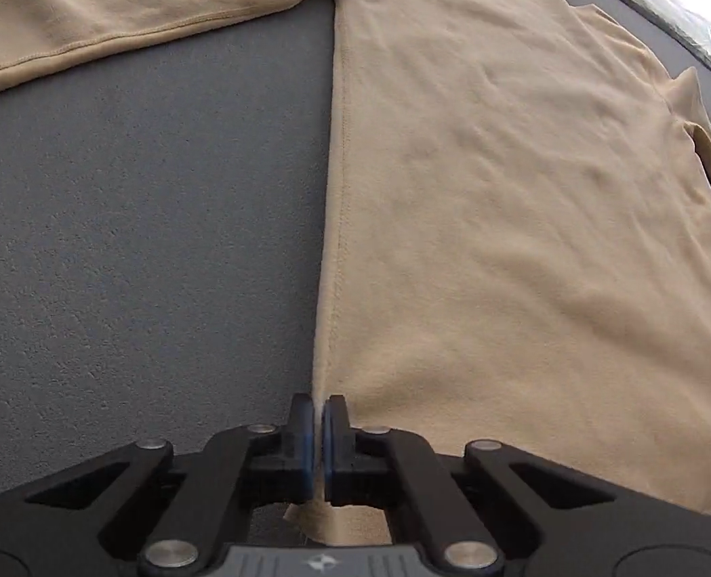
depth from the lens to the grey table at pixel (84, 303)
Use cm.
17.5 centimetres
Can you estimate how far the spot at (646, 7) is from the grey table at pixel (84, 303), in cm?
77.6 centimetres
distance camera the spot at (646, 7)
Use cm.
56.2 centimetres
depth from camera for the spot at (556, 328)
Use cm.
22.7 centimetres
